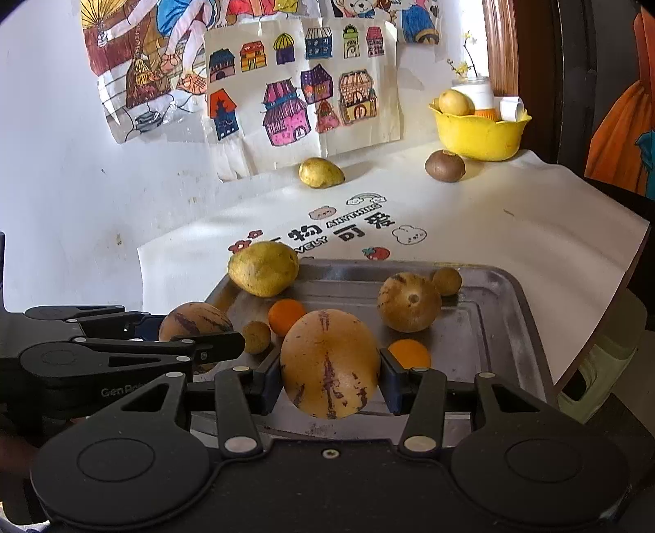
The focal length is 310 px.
Q1. Give me the width of the yellow fruit at pixel 262,269, please.
A1. 6.5 centimetres

Q2. Tell me the distance from the camera to the yellow bowl at pixel 476,137.
A2. 45.5 centimetres

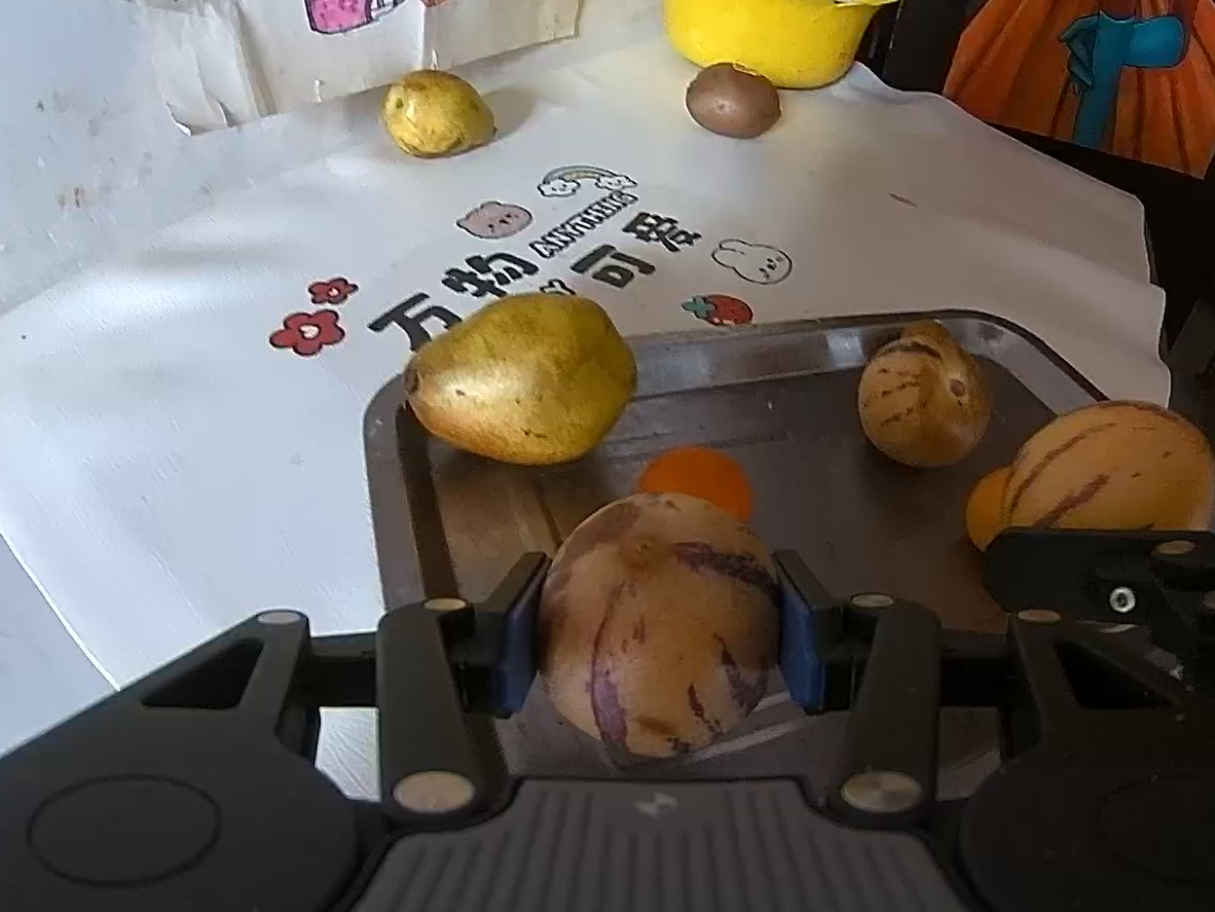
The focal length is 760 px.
Q3. Give me the width of the brown fruit at pixel 659,594, please.
A3. 4.0 centimetres

Q4. Tell me the distance from the camera to the yellow fruit at pixel 527,380.
A4. 21.9 centimetres

